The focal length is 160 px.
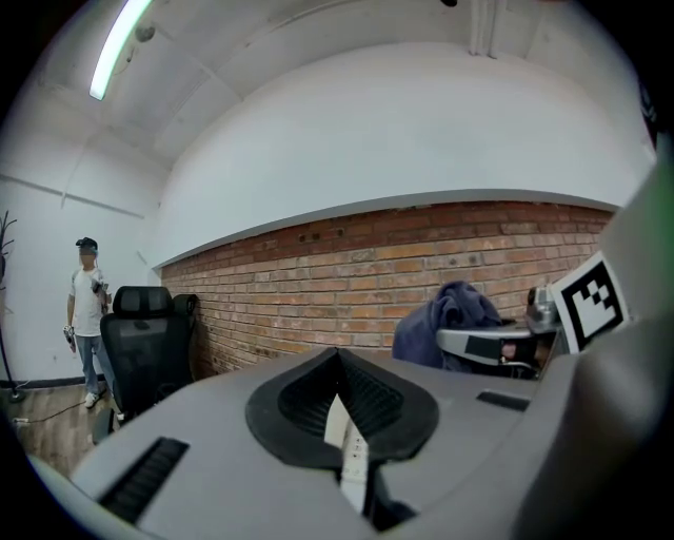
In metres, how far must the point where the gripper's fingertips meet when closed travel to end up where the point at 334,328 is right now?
0.59

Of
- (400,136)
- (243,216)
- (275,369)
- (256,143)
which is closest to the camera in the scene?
(275,369)

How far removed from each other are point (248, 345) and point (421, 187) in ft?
3.79

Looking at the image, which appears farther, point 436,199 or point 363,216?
point 363,216

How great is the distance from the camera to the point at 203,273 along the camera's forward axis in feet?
3.48

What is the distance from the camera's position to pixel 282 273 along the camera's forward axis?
2.567ft

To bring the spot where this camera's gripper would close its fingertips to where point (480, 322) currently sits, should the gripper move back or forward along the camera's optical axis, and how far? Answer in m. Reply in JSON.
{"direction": "forward", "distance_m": 0.024}

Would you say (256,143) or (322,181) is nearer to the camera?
(322,181)

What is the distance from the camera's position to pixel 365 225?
66.3 centimetres

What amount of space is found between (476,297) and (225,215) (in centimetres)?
107.5

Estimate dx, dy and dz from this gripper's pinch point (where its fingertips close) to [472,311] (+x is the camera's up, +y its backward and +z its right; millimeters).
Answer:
(8, -28, 138)

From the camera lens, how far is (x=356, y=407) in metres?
0.08

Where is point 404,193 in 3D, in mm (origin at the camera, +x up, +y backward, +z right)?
(257, -483, 229)

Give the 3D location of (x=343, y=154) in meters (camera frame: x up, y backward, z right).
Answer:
(0.474, -0.571, 0.029)

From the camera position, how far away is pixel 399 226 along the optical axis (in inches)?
24.26

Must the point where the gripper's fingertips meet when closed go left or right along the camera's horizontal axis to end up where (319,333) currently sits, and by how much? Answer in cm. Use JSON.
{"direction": "left", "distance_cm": 8.6}

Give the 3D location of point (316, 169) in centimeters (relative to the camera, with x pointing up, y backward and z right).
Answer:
(42.4, -60.3, -8.6)

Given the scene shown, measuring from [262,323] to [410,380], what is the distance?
88.8 cm

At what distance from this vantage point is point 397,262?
607 millimetres

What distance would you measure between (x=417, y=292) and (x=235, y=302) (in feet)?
3.30

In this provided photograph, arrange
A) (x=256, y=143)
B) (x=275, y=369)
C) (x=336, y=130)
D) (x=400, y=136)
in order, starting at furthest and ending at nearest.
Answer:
(x=256, y=143)
(x=336, y=130)
(x=400, y=136)
(x=275, y=369)

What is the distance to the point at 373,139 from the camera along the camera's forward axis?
53.6 centimetres

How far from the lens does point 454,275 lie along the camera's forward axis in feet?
1.74

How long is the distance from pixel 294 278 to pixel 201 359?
1.24 metres

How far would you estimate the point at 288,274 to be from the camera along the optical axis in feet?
2.53
